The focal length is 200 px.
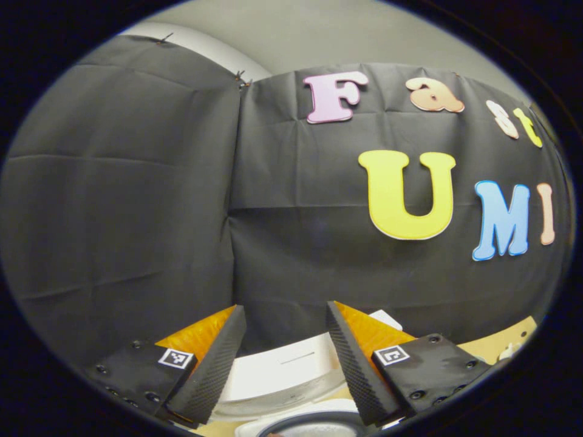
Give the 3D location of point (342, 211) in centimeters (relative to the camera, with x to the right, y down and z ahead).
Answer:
(18.0, -2.8, 66.9)

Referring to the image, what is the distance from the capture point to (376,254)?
1.997ft

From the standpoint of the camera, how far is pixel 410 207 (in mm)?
572

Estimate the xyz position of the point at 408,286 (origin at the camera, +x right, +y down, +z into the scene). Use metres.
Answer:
(0.415, 0.266, 0.555)

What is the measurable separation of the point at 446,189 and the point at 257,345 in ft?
3.647

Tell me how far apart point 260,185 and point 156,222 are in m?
0.463

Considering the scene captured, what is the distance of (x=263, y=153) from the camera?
33.05 inches

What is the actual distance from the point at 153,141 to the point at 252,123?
54.8 centimetres

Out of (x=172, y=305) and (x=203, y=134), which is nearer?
(x=172, y=305)

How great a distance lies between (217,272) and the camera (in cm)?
75.8

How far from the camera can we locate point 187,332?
93 millimetres

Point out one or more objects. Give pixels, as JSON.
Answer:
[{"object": "white rice cooker", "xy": [280, 373]}]

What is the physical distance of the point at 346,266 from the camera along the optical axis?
64.7cm

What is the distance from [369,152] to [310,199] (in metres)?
0.304

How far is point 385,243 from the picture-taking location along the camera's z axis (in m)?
0.599

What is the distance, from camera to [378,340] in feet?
0.272
